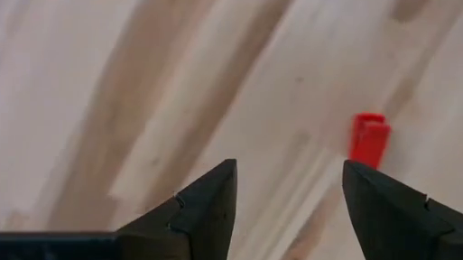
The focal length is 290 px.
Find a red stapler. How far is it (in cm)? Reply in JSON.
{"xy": [368, 138], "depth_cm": 18.4}
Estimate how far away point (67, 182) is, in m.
0.208
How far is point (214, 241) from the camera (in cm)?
7.6
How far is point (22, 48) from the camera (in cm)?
19.5
